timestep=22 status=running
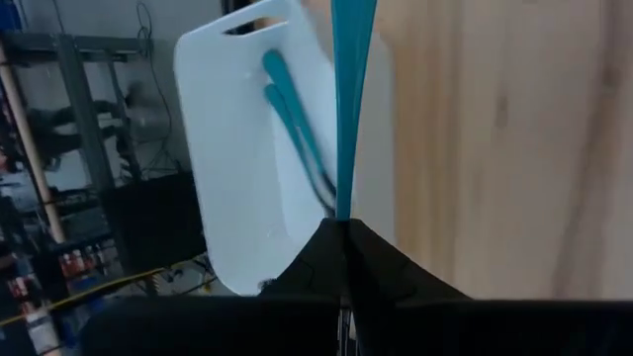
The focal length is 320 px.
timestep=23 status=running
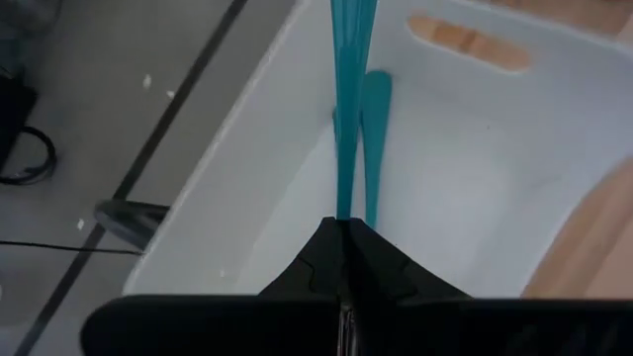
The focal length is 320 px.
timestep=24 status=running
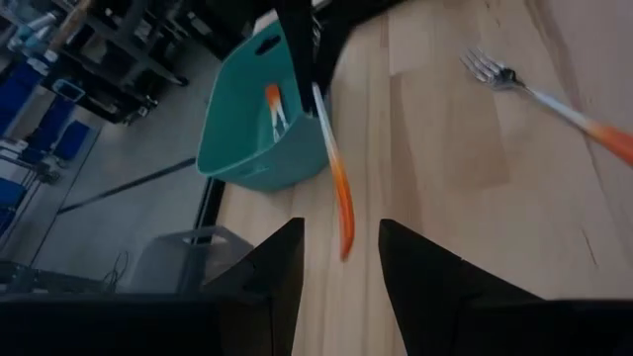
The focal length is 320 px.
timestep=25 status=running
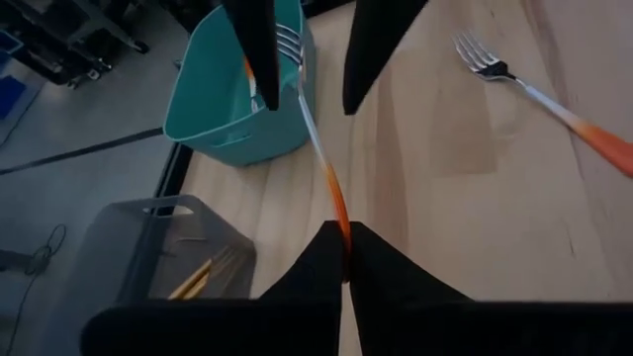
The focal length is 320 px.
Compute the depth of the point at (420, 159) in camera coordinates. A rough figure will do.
26 cm.
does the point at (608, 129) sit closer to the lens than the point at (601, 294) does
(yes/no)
No.
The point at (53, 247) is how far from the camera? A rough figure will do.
215 cm.
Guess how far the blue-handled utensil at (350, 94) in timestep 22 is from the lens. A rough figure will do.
9 cm.
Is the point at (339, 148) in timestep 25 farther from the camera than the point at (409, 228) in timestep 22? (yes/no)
Yes.
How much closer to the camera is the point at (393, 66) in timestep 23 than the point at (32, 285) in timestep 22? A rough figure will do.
193 cm.
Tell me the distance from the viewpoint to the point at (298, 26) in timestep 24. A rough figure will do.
16 cm.
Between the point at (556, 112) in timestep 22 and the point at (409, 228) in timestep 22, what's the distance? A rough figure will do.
11 cm.
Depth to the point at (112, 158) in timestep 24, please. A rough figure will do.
363 cm.
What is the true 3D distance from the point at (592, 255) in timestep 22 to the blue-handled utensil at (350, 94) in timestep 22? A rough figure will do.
16 cm.
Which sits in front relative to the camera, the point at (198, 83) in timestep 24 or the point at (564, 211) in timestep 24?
The point at (564, 211) in timestep 24.
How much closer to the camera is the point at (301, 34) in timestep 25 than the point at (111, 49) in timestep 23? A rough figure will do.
125 cm.
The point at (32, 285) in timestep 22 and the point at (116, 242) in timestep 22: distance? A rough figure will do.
81 cm.
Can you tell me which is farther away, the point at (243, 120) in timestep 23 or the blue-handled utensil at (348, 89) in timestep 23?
The point at (243, 120) in timestep 23.
